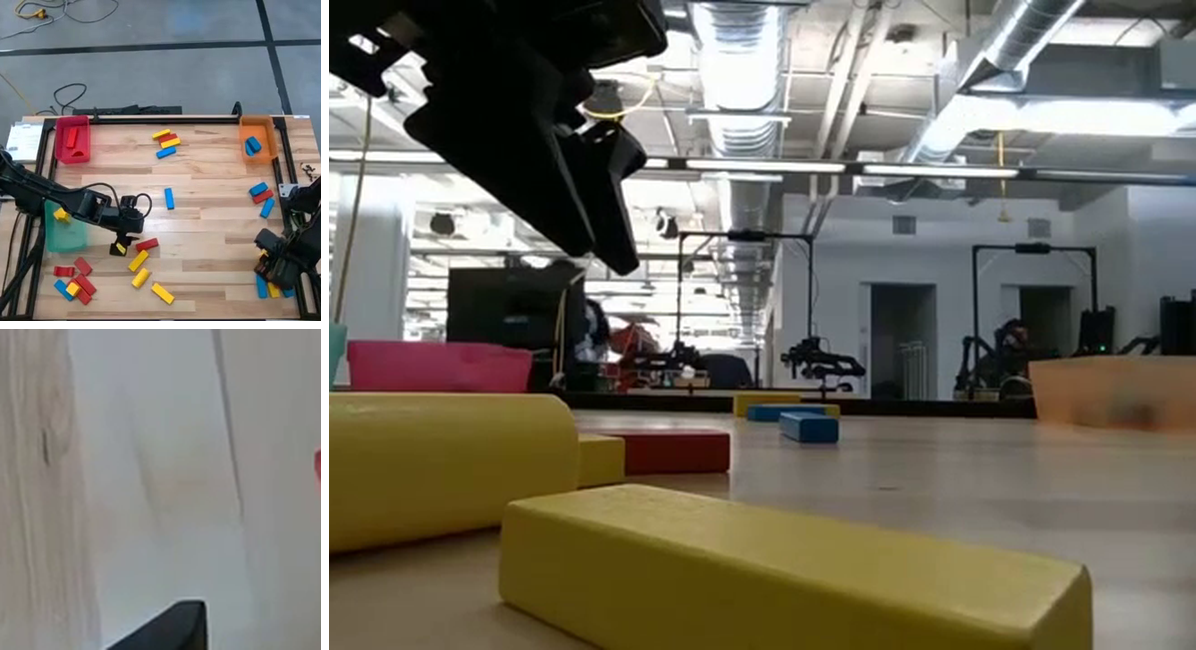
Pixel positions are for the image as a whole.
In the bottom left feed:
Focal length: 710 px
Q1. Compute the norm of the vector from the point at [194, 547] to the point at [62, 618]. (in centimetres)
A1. About 4.1 centimetres

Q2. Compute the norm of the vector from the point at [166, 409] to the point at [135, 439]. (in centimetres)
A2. About 1.3 centimetres

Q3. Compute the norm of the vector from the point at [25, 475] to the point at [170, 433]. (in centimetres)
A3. About 4.4 centimetres

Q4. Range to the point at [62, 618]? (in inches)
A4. About 8.1 inches

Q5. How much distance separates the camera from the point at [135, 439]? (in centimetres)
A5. About 21.3 centimetres

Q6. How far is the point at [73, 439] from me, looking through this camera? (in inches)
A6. About 8.6 inches

